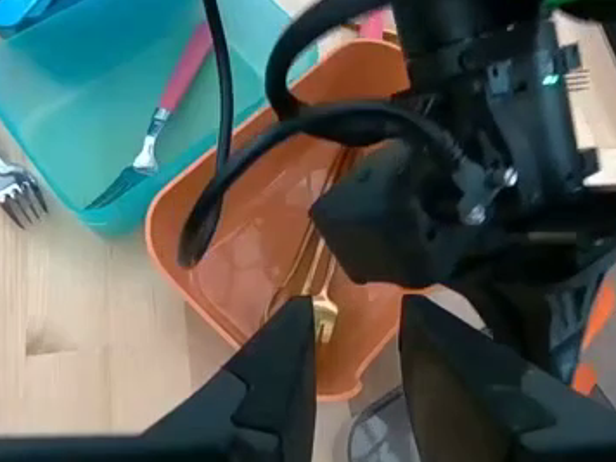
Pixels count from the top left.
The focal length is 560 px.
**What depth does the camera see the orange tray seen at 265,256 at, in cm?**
36.6

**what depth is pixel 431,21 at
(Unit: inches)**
7.7

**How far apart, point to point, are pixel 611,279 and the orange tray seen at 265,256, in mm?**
207

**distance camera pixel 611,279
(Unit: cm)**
32.3

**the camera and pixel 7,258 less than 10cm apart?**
no

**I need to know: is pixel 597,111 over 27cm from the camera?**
yes

